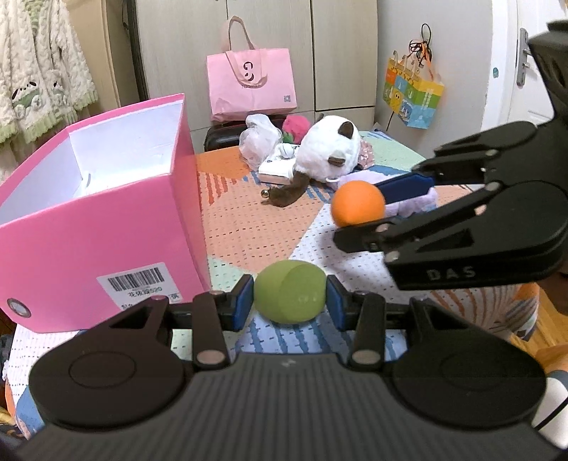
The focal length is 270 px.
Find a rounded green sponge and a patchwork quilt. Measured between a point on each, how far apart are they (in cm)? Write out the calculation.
Rounded green sponge: pixel (289, 291), depth: about 13.2 cm
Patchwork quilt: pixel (248, 227), depth: about 25.4 cm
Gap in the image plane: about 4.8 cm
Depth gap = 25.4 - 13.2 = 12.2 cm
Total distance = sqrt(gap in the image plane^2 + depth gap^2) = sqrt(4.8^2 + 12.2^2) = 13.1 cm
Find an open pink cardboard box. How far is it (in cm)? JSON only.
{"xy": [106, 227], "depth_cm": 11.4}
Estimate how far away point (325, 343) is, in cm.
15.4
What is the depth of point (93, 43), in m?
0.69
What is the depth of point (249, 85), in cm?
85.2
